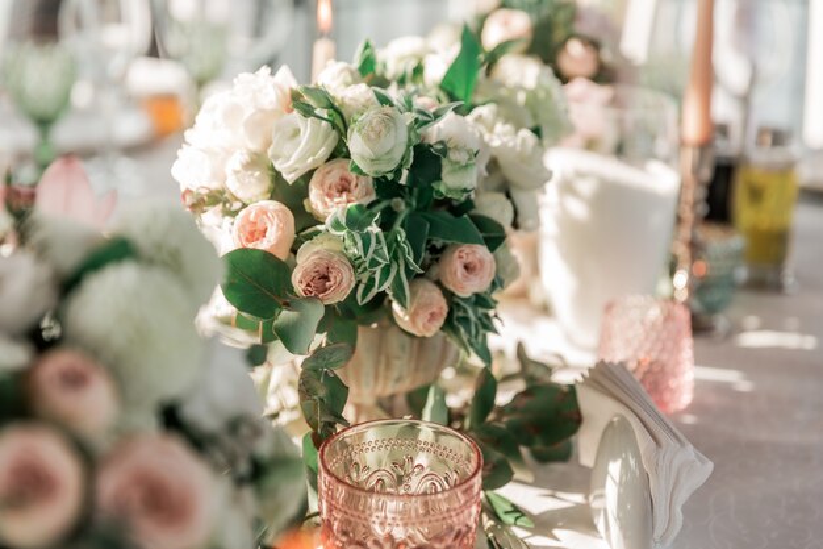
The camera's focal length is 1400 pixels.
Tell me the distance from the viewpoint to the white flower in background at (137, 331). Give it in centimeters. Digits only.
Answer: 77.7
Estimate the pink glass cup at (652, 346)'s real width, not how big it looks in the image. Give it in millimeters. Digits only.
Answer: 87
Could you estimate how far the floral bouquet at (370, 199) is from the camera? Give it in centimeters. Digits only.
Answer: 109.3
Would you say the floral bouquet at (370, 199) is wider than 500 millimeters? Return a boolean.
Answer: False
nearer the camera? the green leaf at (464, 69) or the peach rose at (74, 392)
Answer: peach rose
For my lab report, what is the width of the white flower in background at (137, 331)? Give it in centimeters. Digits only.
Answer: 8.4
